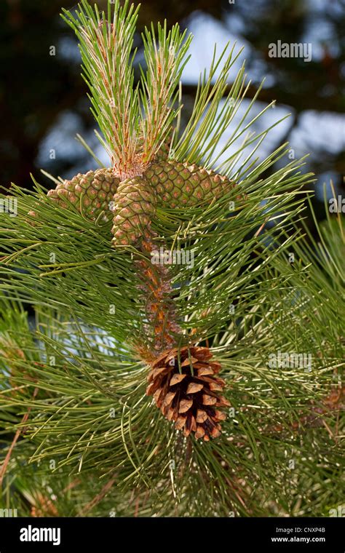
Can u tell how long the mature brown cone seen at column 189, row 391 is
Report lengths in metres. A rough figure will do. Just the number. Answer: 0.07
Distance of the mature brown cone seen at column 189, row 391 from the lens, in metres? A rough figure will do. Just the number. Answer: 0.66
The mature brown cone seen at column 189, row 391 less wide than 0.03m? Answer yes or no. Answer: no
